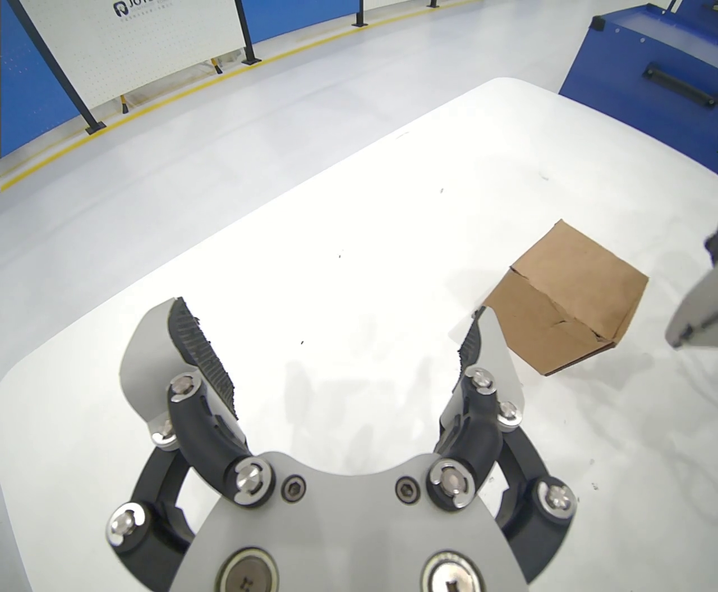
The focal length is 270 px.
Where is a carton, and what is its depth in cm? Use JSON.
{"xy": [567, 303], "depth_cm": 18.5}
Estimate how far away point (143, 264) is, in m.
1.18
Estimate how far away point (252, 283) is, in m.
0.29
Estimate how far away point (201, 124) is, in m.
1.75
